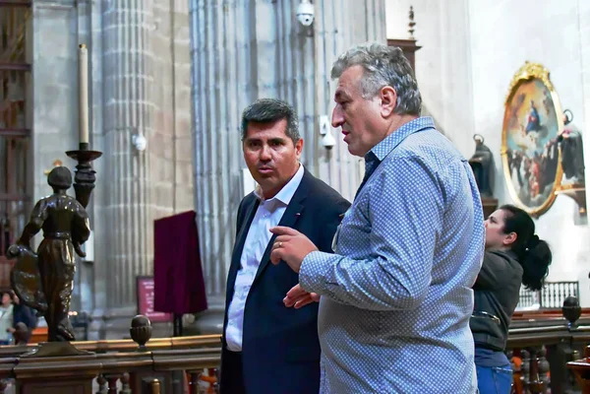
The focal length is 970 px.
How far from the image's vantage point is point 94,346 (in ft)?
22.2

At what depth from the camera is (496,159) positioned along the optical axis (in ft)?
74.3

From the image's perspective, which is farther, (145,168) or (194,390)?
(145,168)

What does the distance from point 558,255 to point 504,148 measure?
2879mm

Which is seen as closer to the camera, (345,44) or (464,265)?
(464,265)

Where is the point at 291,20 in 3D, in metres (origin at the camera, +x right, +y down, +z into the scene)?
(-0.03, -1.43, 7.86)

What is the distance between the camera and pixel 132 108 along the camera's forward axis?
15.8 meters

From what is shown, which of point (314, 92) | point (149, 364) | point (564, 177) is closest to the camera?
point (149, 364)

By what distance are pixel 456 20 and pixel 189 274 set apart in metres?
17.2

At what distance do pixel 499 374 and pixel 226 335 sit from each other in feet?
3.92

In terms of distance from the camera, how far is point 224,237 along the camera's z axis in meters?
7.98

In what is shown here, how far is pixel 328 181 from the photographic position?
25.5ft

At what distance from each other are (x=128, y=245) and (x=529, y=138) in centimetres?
988

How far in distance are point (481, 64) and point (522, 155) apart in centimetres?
307

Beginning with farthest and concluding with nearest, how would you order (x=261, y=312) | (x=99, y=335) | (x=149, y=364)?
(x=99, y=335)
(x=149, y=364)
(x=261, y=312)

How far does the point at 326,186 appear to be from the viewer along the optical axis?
353cm

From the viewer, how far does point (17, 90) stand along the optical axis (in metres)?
17.3

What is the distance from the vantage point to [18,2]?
1722cm

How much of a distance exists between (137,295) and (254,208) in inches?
444

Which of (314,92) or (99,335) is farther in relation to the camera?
(99,335)

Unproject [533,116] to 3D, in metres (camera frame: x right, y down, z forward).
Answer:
(5.18, -1.74, 21.06)

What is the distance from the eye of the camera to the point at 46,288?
4.93 meters

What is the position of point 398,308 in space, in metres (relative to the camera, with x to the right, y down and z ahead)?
(0.25, 0.27, 2.30)
